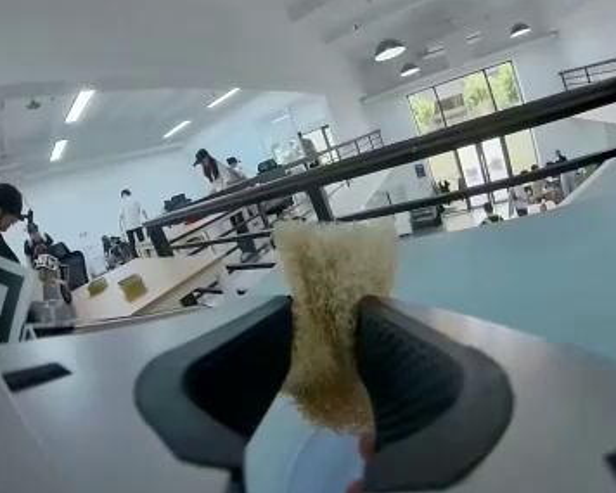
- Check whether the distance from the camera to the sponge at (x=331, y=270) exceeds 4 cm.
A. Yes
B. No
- A
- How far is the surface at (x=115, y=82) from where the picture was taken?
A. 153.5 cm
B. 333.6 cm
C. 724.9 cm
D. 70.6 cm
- A
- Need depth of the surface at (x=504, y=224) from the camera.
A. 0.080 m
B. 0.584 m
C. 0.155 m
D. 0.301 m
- B
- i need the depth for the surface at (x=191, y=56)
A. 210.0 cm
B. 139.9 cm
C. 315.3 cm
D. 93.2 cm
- A
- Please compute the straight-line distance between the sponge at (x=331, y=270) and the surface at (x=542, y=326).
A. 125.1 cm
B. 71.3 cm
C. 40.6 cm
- C
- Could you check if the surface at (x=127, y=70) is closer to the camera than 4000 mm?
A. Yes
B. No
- A
